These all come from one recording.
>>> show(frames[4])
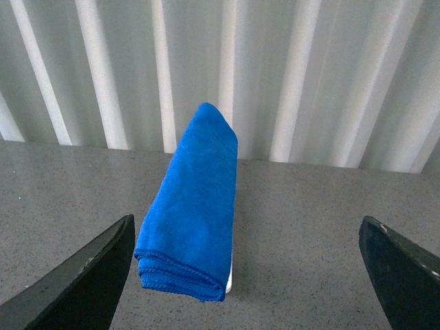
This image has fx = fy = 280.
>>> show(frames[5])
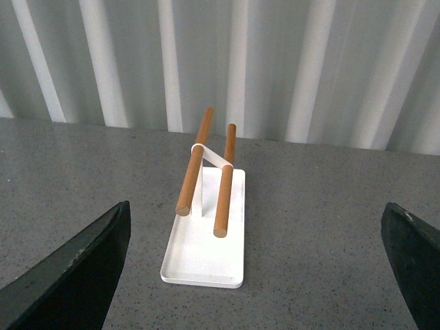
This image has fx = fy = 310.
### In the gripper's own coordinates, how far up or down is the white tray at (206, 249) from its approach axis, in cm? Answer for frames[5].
down 26.9

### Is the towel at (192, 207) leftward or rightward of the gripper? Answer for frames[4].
left

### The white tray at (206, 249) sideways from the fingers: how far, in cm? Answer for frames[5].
left 3.5

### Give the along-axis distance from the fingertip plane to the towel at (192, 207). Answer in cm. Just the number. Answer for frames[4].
17.1

